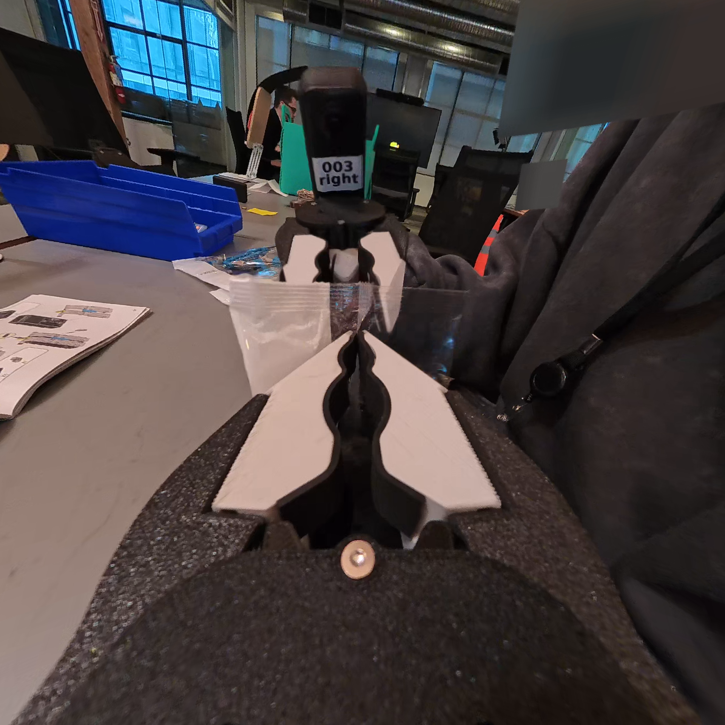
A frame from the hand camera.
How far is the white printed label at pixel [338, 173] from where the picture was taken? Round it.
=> ~24cm.
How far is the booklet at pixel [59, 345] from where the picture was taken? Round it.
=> ~29cm.
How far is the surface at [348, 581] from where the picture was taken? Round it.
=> ~5cm.
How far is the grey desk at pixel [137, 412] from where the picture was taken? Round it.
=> ~25cm.
